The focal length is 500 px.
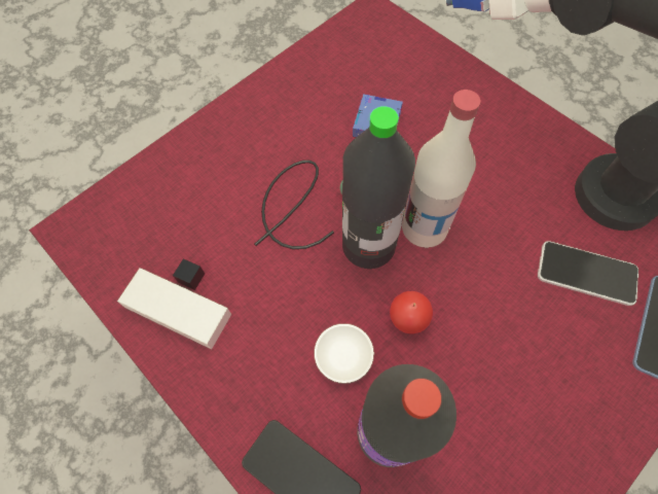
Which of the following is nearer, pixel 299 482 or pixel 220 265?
pixel 299 482

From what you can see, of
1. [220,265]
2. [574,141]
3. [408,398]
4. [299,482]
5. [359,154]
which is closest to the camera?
[408,398]

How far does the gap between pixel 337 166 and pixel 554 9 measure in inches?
16.33

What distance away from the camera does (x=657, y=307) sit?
74.7cm

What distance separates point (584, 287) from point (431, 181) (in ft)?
1.05

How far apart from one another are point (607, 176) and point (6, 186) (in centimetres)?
205.3

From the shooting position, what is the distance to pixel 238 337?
749mm

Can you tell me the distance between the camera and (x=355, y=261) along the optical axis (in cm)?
78.4

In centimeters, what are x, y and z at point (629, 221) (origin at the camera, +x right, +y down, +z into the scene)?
(47.4, -4.0, 78.3)

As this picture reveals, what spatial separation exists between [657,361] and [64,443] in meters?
1.58

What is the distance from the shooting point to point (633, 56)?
2160mm

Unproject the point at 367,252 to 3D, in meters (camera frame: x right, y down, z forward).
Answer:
(0.057, 0.008, 0.737)

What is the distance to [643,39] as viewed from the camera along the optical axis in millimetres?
2200

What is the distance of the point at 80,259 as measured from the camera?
2.656 ft

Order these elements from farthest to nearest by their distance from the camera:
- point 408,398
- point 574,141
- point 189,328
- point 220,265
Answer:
point 574,141, point 220,265, point 189,328, point 408,398

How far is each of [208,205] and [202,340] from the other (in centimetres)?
24.6

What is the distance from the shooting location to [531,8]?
808 millimetres

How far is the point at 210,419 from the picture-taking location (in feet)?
2.29

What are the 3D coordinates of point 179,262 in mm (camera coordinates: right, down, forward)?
(-242, 26, 803)

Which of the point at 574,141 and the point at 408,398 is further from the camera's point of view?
the point at 574,141

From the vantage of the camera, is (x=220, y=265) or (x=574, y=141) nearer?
(x=220, y=265)

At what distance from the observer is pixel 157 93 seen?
2125 mm

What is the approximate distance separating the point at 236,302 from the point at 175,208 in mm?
207
